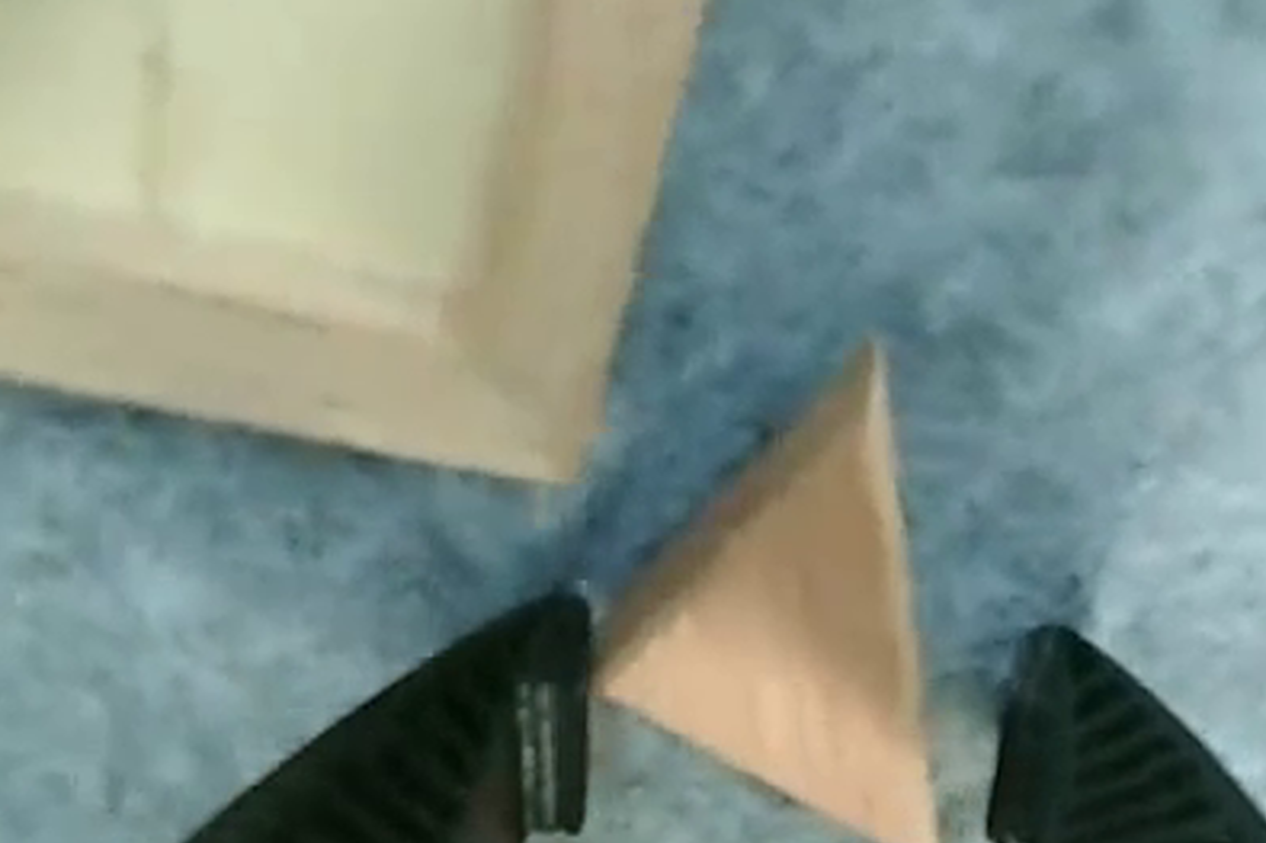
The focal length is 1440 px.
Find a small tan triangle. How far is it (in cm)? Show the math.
Position in the image: (783, 617)
Edges: (601, 638), (910, 604)
Size in pixels = sqrt((910 - 601)**2 + (638 - 604)**2) = 311 px
True size ~ 2.3 cm
Distance = focal length * true size / size in pixels = 1440 * 2.3 / 311 = 10.6 cm
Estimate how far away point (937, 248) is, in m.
0.096
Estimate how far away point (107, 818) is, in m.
0.124
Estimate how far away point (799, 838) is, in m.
0.127
